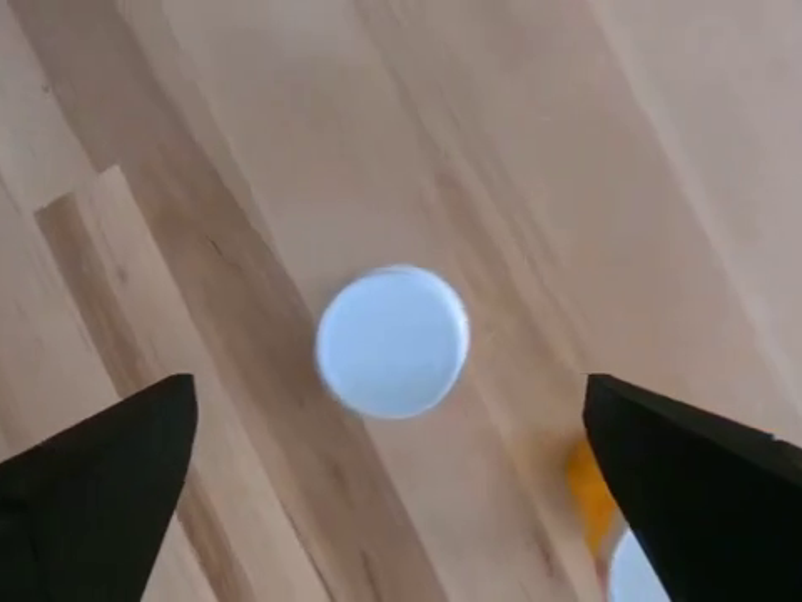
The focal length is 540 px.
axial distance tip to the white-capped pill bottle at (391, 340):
0.024m
